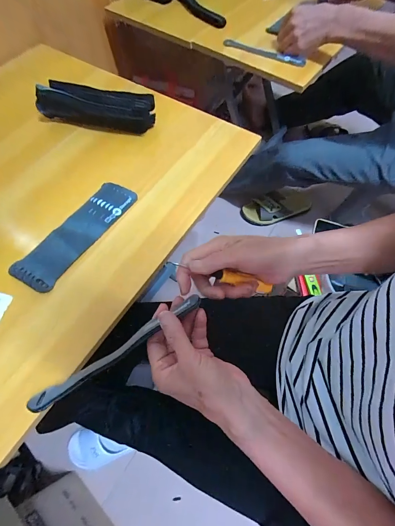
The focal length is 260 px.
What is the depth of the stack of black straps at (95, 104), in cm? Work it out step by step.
Opposite edges: (35, 99), (155, 116)
Real span ≈ 22.0 cm
Span in pixels = sqrt((155 - 35)^2 + (116 - 99)^2) = 121 px
Distance from the camera = focal length * real span / span in pixels = 260 * 22.0 / 121 = 47.3 cm
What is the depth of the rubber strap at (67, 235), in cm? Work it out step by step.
Opposite edges: (24, 284), (123, 186)
Real span ≈ 20.6 cm
Span in pixels = sqrt((123 - 24)^2 + (284 - 186)^2) = 139 px
Distance from the camera = focal length * real span / span in pixels = 260 * 20.6 / 139 = 38.5 cm
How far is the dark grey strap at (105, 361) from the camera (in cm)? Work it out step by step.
Opposite edges: (28, 409), (200, 297)
Real span ≈ 21.0 cm
Span in pixels = sqrt((200 - 28)^2 + (409 - 297)^2) = 205 px
Distance from the camera = focal length * real span / span in pixels = 260 * 21.0 / 205 = 26.6 cm
